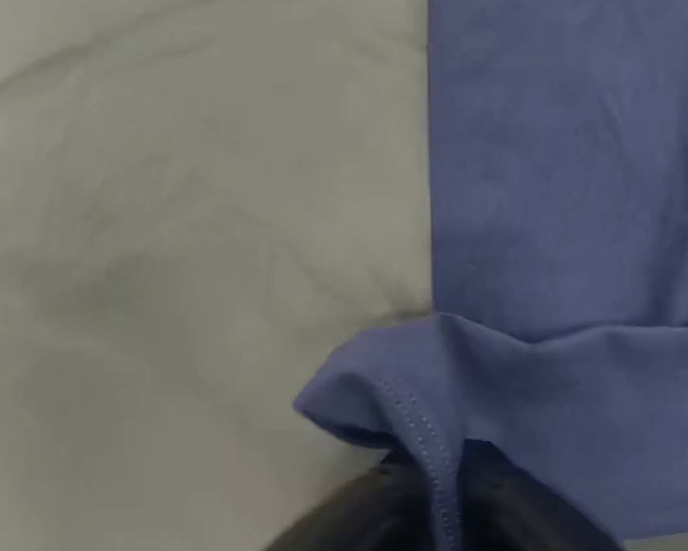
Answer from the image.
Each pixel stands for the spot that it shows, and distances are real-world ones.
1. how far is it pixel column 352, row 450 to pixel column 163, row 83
178 mm
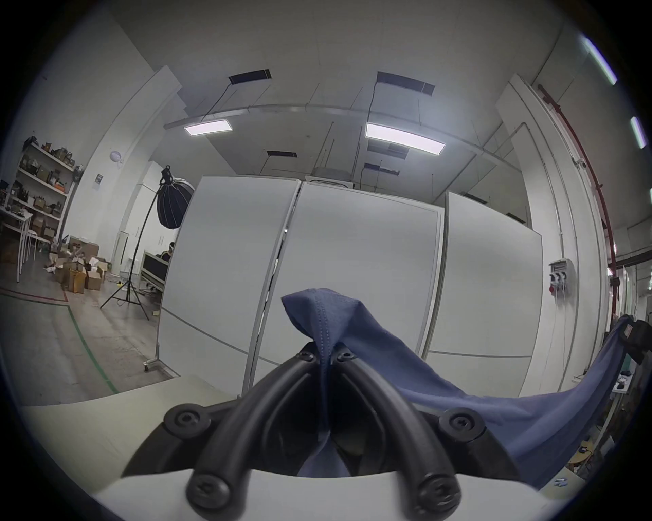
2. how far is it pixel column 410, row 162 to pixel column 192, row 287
6452 mm
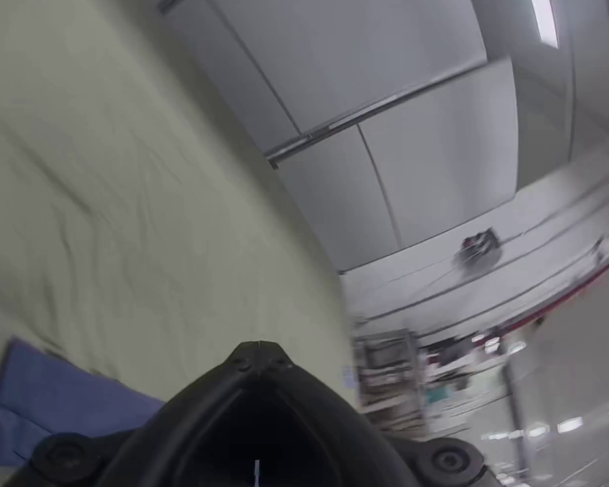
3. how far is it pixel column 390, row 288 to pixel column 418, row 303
333 mm
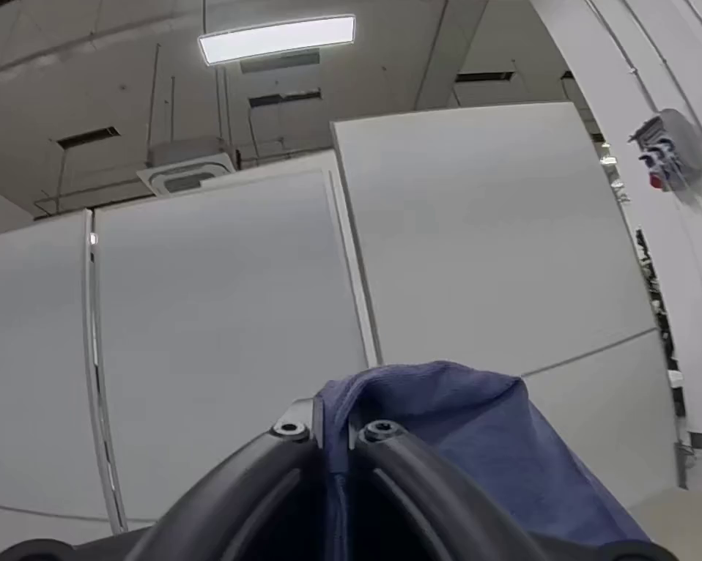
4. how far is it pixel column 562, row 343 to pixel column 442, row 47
5686 mm
